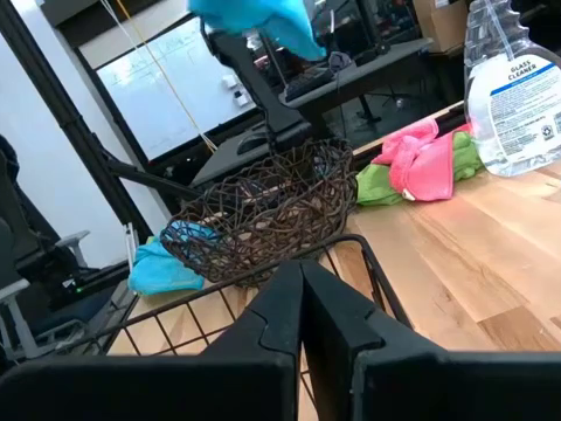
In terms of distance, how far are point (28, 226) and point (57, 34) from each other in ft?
9.102

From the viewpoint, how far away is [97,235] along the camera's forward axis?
286.9 centimetres

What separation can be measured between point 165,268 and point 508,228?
49.0 cm

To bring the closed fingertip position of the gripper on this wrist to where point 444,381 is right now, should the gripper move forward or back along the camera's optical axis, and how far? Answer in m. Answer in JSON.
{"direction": "back", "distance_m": 0.073}

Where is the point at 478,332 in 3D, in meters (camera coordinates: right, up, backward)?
(0.155, -0.096, -0.300)

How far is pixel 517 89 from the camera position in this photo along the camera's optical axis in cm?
43.4

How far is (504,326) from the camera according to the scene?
29.5 centimetres

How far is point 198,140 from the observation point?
11.229 ft

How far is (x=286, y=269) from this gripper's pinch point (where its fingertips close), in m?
0.013

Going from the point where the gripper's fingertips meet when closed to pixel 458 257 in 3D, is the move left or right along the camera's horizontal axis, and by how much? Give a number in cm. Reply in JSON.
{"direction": "right", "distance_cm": 17.4}

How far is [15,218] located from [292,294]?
90.5cm

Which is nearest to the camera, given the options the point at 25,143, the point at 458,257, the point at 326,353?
the point at 326,353

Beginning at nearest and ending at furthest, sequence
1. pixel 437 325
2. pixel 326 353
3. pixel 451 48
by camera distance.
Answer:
pixel 326 353
pixel 437 325
pixel 451 48

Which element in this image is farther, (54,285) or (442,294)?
(54,285)

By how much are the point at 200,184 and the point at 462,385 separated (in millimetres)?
1152

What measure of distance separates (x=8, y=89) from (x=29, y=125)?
26.8 cm

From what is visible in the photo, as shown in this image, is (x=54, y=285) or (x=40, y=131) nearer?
(x=54, y=285)

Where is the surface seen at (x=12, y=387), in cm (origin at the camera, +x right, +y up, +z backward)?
(-2.5, -1.7, -3.5)

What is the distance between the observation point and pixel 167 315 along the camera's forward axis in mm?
572

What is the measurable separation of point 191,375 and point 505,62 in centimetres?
50.8

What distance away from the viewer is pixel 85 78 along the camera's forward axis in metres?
3.051

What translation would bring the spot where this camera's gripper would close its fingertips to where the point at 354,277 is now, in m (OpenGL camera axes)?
(0.078, -0.059, -0.333)

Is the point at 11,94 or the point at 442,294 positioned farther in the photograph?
the point at 11,94

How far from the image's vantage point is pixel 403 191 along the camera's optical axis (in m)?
0.542

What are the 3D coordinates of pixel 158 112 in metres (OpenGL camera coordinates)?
(-1.070, 0.855, -3.293)

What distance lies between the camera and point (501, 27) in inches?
16.57

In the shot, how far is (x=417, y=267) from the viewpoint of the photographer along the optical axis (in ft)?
1.341
